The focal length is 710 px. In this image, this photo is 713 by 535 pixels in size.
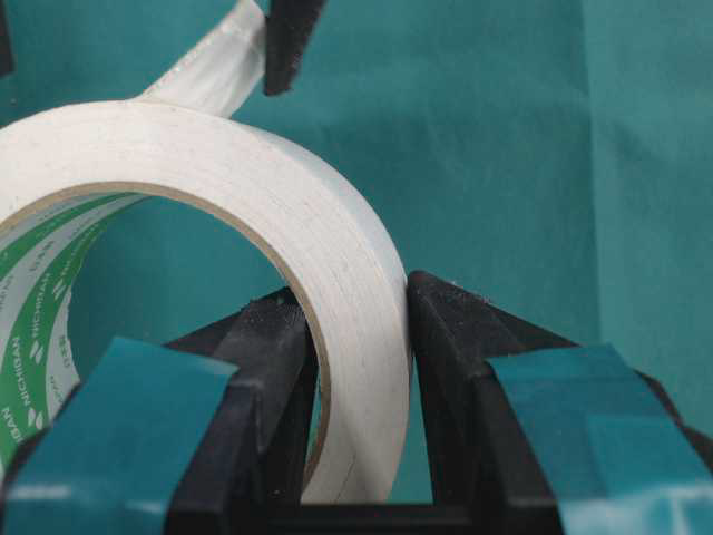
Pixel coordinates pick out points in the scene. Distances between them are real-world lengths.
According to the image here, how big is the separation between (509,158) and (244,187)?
208 millimetres

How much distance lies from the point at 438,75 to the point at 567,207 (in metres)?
0.08

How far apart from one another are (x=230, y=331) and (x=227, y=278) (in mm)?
200

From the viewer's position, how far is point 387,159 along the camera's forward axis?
0.31 metres

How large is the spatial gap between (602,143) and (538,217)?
1.65 inches

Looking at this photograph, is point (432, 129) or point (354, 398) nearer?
point (354, 398)

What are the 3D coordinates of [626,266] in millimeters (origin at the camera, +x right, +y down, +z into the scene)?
(123, 2, 307)

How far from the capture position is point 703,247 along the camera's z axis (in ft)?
1.00

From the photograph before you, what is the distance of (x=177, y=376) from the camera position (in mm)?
85

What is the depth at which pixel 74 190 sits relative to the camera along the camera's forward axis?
0.12 meters

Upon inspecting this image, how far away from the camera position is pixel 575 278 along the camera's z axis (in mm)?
307

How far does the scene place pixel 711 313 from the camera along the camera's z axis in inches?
11.97

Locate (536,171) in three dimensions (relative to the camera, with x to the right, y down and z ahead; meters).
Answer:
(0.084, -0.040, 0.308)

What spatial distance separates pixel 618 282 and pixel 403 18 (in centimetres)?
14.8

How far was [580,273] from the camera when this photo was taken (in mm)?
307

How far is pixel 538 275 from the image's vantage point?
1.009 feet

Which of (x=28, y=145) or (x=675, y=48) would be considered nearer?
(x=28, y=145)

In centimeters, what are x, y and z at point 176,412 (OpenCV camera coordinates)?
(-1.8, 1.7, 7.8)

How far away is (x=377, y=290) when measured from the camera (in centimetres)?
12.6

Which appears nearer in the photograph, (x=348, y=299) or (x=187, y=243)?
(x=348, y=299)

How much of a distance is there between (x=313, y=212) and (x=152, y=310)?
202 millimetres
